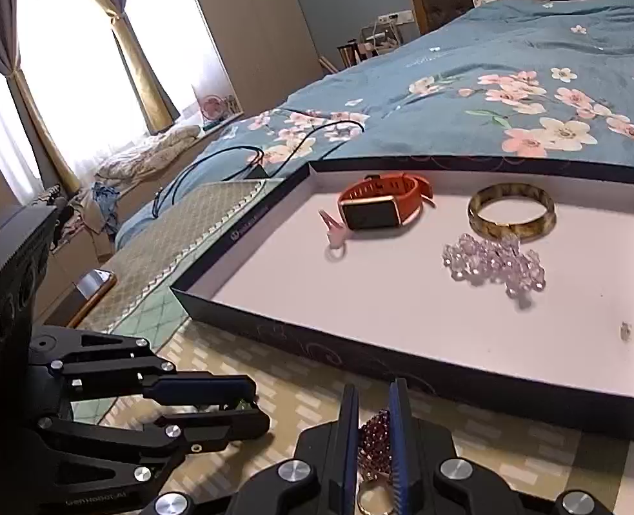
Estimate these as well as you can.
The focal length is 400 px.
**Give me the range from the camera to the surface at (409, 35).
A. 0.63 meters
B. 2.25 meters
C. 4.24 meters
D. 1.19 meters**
B

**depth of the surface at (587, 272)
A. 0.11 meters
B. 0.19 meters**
B

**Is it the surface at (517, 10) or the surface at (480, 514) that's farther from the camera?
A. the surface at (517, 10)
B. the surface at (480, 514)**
A

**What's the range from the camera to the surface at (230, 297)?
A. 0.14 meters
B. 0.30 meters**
B

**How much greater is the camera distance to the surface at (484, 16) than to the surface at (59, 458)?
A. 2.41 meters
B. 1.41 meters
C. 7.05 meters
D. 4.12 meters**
B

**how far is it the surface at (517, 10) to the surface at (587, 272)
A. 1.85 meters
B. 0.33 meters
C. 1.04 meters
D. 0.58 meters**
A

